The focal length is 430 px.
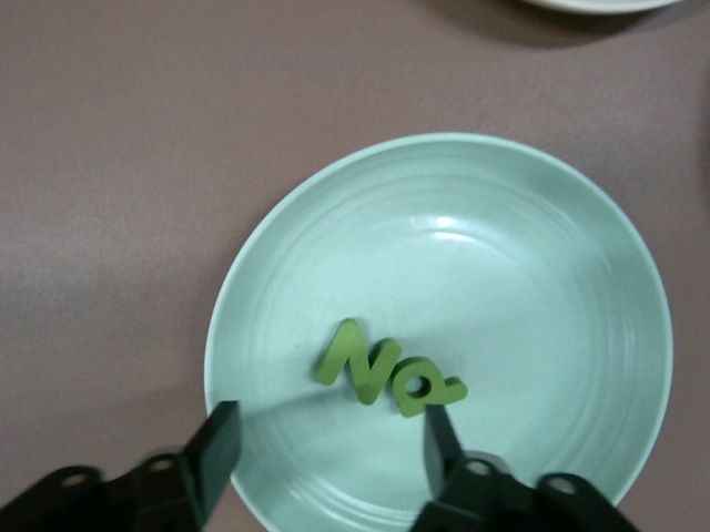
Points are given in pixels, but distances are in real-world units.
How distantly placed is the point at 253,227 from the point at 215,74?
0.067m

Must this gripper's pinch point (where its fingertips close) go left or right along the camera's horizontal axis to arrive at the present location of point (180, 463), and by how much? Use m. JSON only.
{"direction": "left", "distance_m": 0.036}

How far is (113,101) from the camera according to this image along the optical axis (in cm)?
18.3

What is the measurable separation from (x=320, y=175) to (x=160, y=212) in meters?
0.078

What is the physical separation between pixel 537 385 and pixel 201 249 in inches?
6.66

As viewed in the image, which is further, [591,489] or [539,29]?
[539,29]

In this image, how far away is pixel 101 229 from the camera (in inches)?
7.40

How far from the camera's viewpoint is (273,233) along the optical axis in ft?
0.556

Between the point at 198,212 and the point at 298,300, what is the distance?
0.196 feet

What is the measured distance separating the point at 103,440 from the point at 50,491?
0.114 meters

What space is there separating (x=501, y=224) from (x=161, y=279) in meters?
0.155

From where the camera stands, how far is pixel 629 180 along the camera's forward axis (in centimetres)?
20.2

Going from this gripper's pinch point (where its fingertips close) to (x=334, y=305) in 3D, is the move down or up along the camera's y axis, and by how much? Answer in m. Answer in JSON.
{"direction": "up", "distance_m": 0.047}

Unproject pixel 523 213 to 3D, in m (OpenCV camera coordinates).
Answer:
(0.072, -0.025, 0.189)

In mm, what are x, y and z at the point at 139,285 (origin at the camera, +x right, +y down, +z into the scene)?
(-98, 7, 192)

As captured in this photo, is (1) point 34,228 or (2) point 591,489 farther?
(1) point 34,228

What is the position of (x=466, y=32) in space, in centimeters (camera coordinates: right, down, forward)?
(4.8, -10.6, 19.0)

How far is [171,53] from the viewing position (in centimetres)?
18.2

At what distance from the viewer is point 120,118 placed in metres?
0.183

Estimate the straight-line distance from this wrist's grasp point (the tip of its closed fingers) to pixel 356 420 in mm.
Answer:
39

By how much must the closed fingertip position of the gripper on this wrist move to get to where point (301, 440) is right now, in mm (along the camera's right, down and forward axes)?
(-16, 16, 32)

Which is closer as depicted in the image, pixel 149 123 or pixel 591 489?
pixel 591 489

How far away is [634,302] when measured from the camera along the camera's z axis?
0.611 feet

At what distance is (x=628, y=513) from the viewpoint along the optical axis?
222 millimetres

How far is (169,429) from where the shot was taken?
200 millimetres
